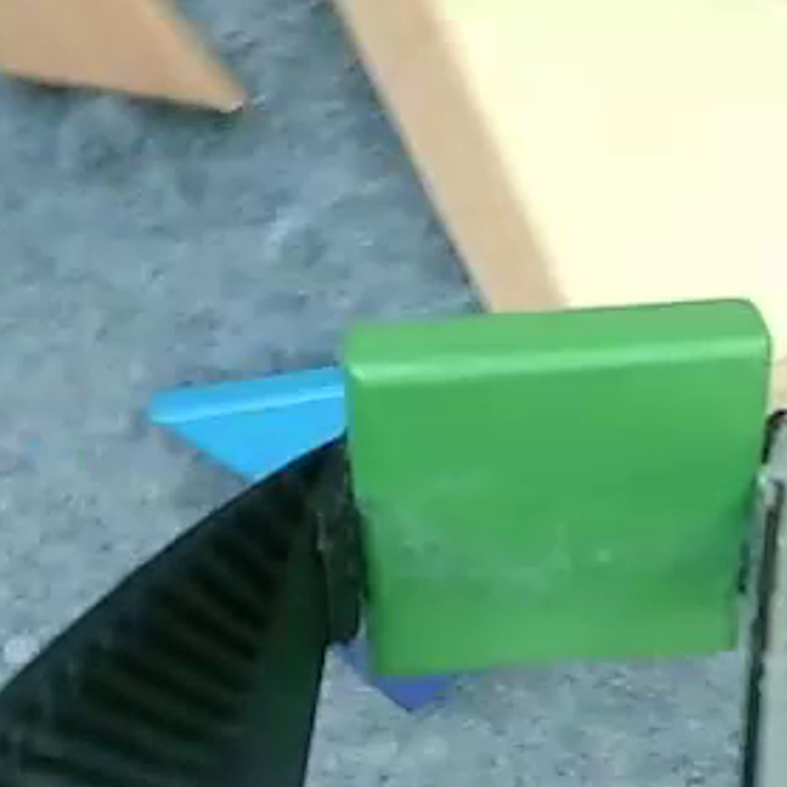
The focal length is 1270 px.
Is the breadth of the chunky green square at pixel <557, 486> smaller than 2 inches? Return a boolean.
True
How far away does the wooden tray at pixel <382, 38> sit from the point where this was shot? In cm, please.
16.4
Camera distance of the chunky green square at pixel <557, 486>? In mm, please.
123
